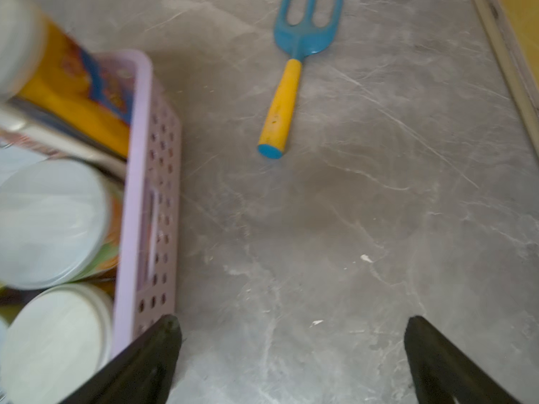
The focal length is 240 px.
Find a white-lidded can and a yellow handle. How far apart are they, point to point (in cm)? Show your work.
White-lidded can: at (51, 226), depth ~ 15.5 cm
Yellow handle: at (278, 123), depth ~ 23.5 cm
Offset across the image ~ 16.5 cm
Depth offset = 23.5 - 15.5 = 8.0 cm
Straight-line distance = sqrt(offset across the image**2 + depth offset**2) = sqrt(16.5**2 + 8.0**2) = 18.3 cm
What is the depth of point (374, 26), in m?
0.289
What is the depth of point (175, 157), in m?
0.231
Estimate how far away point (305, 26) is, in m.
0.282
